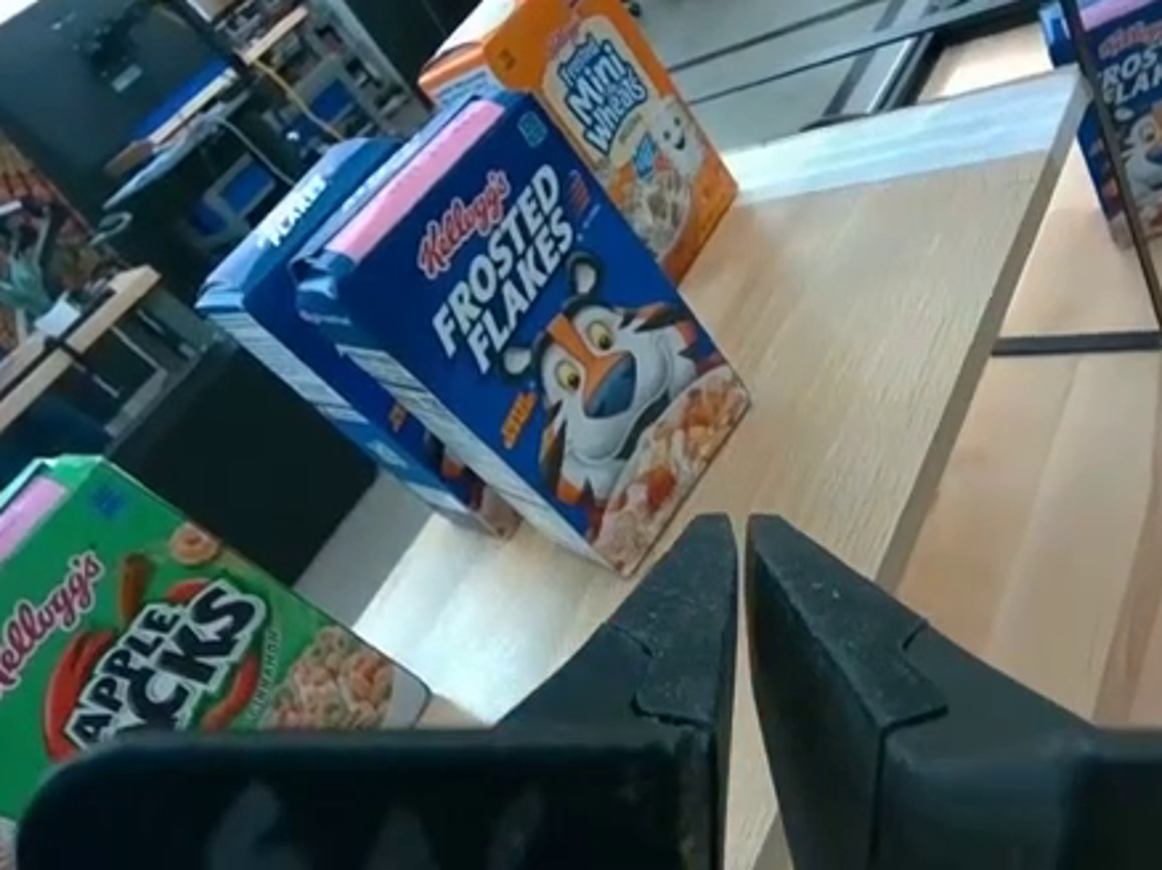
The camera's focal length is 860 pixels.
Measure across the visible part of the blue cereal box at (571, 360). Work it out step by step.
Real size ≈ 12.7 cm
Edge pixels: (386, 175), (694, 483)
Size in the image = √((694 - 386)² + (483 - 175)²) = 436 px
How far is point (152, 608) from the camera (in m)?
0.209
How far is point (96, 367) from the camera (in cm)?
234.0
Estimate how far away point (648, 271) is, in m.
0.253
